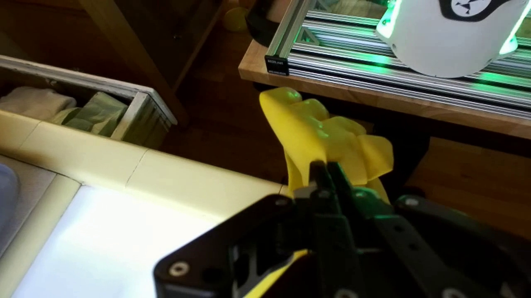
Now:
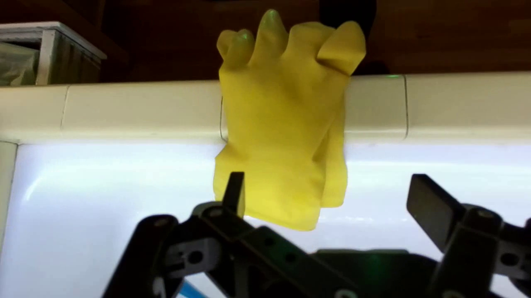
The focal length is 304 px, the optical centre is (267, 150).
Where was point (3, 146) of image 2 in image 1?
[70, 183]
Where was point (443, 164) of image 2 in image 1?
out of view
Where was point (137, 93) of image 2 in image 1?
[201, 174]
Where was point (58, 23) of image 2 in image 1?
[152, 90]
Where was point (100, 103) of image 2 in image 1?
[166, 172]
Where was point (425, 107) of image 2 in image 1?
hidden
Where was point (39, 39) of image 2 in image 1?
[131, 97]
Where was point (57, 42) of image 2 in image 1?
[145, 104]
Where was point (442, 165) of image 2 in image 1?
out of view
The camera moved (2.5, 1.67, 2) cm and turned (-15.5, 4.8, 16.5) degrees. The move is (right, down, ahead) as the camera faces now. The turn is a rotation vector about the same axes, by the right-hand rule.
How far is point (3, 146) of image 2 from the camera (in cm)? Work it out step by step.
In image 1: (70, 183)
Lens distortion: small
Corrected for the turn = (70, 183) rotated by (15.5, -4.8, -16.5) degrees = (43, 162)
Parallax in x = 43 - 3 = 40 px
Pixels from centre = 43 - 267 = -224 px
Depth = (focal length · move right - pixels from centre · move ahead) / parallax = (304 · 2.5 - (-224) · 2) / 40 = (760 - (-448)) / 40 = 1208 / 40 = 30.2 cm
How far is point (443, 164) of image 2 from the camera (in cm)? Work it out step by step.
In image 1: out of view, so can't triangulate
Estimated depth ≈ 26.7 cm
